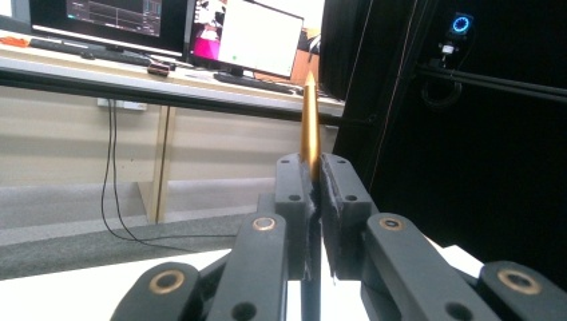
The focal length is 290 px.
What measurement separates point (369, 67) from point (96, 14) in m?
1.250

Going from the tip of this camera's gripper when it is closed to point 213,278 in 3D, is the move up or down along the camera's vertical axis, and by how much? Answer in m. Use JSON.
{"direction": "down", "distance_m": 0.019}

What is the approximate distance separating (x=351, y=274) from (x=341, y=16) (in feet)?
7.106

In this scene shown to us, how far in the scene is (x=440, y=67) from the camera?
1254mm

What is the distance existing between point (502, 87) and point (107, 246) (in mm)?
1679

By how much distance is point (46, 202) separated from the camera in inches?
54.26

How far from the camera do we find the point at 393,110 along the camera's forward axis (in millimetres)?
1348

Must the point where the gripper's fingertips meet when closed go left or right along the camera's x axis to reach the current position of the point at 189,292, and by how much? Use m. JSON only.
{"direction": "left", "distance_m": 0.027}

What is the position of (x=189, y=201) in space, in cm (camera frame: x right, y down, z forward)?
(-55.1, 23.7, 168.2)

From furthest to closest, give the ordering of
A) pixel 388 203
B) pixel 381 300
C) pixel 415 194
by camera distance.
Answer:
pixel 388 203, pixel 415 194, pixel 381 300

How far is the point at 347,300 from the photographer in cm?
35.1

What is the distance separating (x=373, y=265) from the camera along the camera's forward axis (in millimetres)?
70

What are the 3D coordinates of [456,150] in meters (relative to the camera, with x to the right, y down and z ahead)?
(0.721, -0.042, 1.203)

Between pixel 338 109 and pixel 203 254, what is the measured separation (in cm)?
142.6

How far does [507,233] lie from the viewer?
1020 millimetres

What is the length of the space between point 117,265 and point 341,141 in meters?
1.154

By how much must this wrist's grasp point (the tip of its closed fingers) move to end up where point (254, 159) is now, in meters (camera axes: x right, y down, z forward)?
(-0.177, -0.012, 1.547)

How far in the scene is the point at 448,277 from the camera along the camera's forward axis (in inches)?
2.05

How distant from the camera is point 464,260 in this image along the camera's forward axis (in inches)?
19.81

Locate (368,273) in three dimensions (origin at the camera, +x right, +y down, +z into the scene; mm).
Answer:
(21, 29, 73)

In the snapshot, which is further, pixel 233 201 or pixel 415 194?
pixel 233 201

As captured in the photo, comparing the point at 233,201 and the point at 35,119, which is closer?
the point at 35,119

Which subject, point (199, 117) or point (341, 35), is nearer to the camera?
point (199, 117)

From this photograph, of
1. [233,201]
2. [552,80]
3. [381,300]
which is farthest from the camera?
[233,201]

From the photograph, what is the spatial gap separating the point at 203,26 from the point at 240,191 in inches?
38.58

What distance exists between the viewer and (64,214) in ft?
4.413

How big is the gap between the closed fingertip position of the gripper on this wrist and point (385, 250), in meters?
0.056
